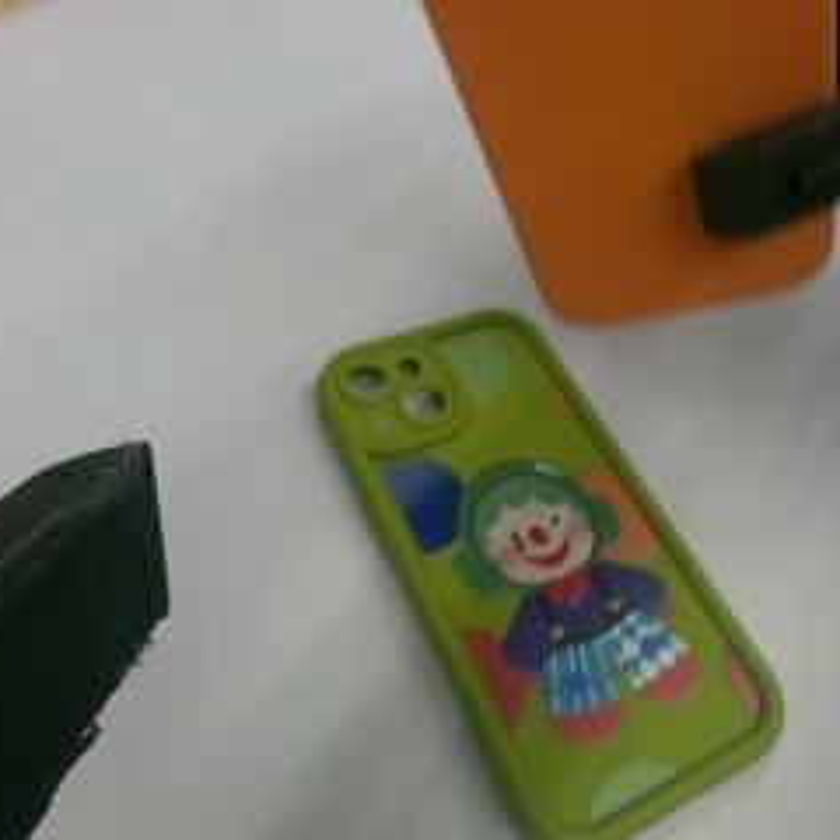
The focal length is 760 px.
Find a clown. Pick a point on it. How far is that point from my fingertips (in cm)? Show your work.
Where the fingertips would meet: pixel (530, 470), depth ≈ 11.4 cm
Clown: pixel (593, 635), depth ≈ 19.4 cm
Ahead = object depth − fingertip depth = 19.4 − 11.4 = 8.0 cm
Right of the fingertips ≈ 2.3 cm
Down from the fingertips ≈ 4.7 cm
Total distance = √(ahead² + right² + down²) = √(8.0² + 2.3² + 4.7²) = 9.6 cm
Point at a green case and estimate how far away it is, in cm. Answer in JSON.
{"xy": [617, 691], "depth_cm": 18.7}
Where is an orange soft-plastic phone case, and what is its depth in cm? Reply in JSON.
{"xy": [607, 85], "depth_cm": 15.4}
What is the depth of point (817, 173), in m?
0.156
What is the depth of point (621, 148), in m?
0.163
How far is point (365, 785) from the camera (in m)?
0.177
